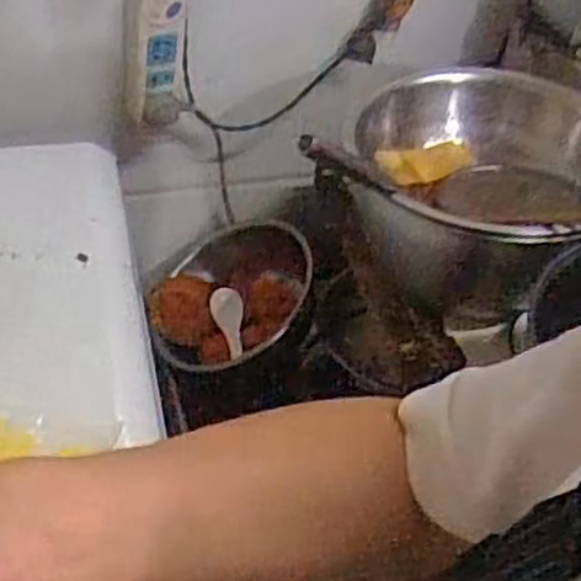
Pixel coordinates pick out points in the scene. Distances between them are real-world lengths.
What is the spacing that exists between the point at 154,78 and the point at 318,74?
18.9cm

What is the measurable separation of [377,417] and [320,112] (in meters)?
0.684

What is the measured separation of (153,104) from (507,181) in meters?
0.393

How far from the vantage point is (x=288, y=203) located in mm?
1089

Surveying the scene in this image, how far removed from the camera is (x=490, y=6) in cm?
97.1

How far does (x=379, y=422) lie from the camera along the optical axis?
36.9cm

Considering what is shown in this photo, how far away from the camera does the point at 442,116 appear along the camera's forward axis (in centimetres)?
85.9

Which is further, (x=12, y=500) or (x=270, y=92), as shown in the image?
(x=270, y=92)

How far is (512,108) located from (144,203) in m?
0.462

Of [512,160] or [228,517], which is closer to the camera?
[228,517]

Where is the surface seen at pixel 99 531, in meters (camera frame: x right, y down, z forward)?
(-0.065, 0.082, 0.285)

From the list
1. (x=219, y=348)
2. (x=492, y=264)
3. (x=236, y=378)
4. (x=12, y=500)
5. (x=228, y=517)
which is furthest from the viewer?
(x=219, y=348)

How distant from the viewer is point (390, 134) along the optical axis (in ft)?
2.795

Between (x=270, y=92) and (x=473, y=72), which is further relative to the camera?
(x=270, y=92)

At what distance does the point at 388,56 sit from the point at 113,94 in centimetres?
31.4

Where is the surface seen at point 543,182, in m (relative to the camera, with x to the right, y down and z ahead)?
(0.243, -0.104, 0.847)

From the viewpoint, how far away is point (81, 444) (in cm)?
60.7

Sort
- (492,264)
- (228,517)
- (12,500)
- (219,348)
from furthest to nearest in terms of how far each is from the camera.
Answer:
(219,348) → (492,264) → (228,517) → (12,500)

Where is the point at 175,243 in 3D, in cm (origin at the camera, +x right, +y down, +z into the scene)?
(-15.2, -6.2, 111.6)

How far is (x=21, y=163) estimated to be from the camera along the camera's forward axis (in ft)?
2.796

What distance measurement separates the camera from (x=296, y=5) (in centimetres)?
94.4

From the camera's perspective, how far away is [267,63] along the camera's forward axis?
0.971 meters

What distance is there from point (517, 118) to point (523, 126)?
1.0cm
